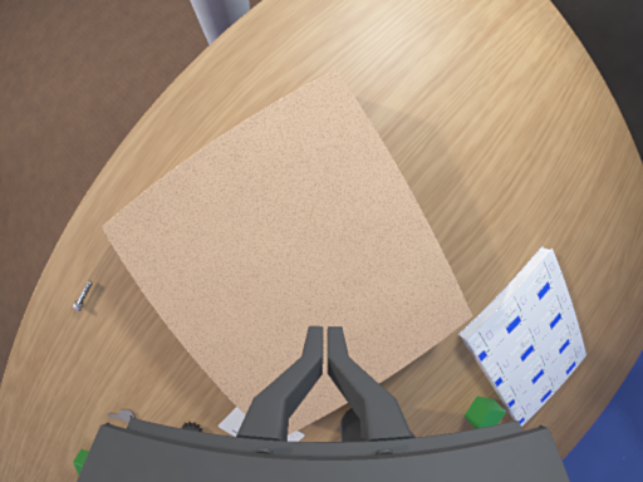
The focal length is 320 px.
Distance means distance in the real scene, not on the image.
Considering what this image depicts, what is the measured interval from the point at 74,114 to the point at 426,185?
4.597ft

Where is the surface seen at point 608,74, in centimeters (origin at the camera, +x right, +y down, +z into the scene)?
(44.7, -25.9, 30.3)

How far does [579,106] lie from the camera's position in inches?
12.44

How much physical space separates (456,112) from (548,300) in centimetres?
25.6

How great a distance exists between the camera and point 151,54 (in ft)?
3.261

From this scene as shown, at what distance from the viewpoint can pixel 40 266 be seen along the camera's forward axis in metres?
1.037

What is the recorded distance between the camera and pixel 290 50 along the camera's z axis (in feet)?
0.859

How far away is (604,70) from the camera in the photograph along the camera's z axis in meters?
0.304

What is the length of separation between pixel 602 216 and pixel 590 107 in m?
0.164

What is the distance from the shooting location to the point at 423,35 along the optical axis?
276 millimetres

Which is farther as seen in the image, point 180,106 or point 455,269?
point 455,269

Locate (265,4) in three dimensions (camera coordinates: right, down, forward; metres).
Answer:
(-0.055, -0.233, 0.250)

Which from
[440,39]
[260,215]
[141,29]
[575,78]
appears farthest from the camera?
[141,29]

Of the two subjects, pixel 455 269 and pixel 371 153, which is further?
pixel 455 269

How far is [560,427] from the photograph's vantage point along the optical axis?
40.7cm

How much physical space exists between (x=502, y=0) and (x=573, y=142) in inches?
8.26

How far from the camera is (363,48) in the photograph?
0.887 feet
